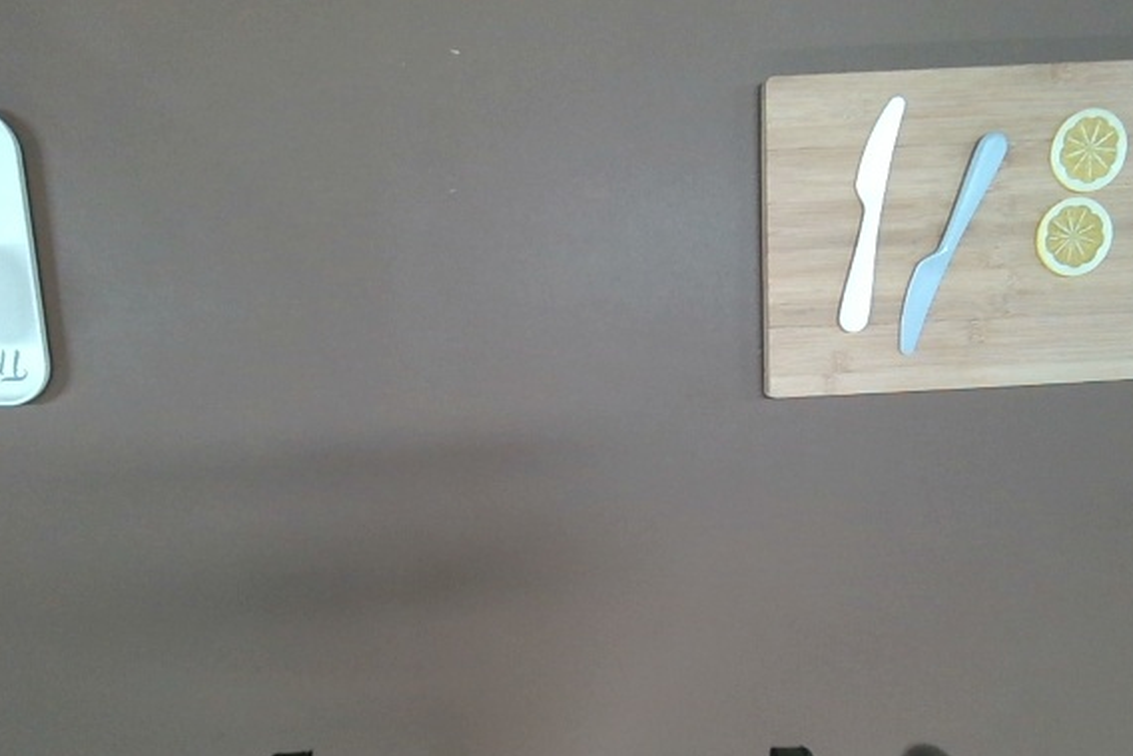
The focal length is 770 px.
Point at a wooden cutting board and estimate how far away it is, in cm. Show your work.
Pixel: (1012, 322)
Edge pixels: (976, 69), (990, 386)
Size in the image = sqrt((990 - 976)^2 + (386 - 69)^2) = 317 px
Physical size: about 24.1 cm
Depth = focal length * physical size / size in the image = 770 * 24.1 / 317 = 58.5 cm
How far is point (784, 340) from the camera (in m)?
0.61
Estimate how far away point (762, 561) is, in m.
0.66
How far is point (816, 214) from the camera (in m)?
0.59
